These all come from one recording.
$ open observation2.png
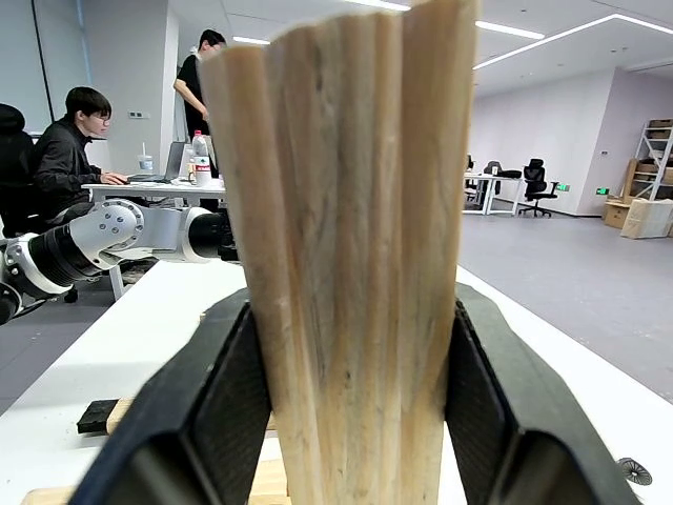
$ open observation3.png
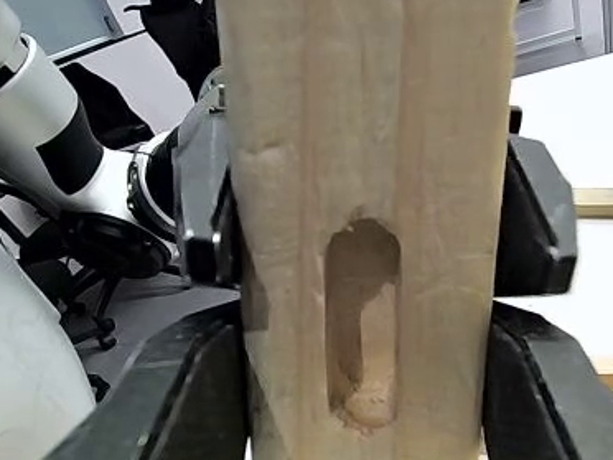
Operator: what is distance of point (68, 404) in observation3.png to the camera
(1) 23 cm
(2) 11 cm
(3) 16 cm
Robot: (1) 23 cm
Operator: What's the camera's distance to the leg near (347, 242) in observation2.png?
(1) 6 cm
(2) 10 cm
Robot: (1) 6 cm
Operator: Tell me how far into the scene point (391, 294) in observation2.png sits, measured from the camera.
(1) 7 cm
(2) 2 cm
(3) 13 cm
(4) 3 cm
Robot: (1) 7 cm
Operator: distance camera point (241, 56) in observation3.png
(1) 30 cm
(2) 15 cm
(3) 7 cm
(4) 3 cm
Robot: (3) 7 cm
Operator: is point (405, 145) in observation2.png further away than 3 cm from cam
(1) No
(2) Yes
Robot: (2) Yes
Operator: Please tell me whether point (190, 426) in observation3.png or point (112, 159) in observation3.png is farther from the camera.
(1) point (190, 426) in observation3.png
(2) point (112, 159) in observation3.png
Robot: (2) point (112, 159) in observation3.png
